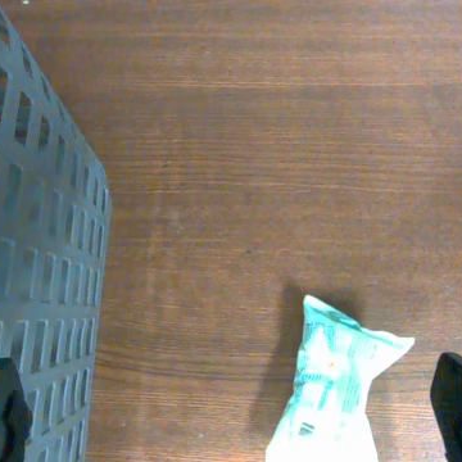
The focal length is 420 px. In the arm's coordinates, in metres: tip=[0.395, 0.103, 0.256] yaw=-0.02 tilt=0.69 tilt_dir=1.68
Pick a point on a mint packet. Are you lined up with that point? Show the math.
Mint packet: at (347, 353)
Where the gripper would land if it went straight down: (260, 343)
Error right in the picture ~ 0.065 m
Error up in the picture ~ -0.005 m
Picture right, in the arm's axes = (cos(yaw), sin(yaw)) = (cos(-0.02), sin(-0.02)) = (1.000, -0.020)
Picture up, in the arm's axes = (-sin(yaw), cos(yaw)) = (0.020, 1.000)
Move = error right * picture right + error up * picture up = 0.065 * (1.000, -0.020) + (-0.005) * (0.020, 1.000) = (0.065, -0.006) m
New position = tip + move = (0.395, 0.103) + (0.065, -0.006) = (0.460, 0.097) m
Distance to move = sqrt(0.065**2 + (-0.006)**2) = 0.065 m
Lined up (within 0.02 m)? 0.065 >= 0.02, so no
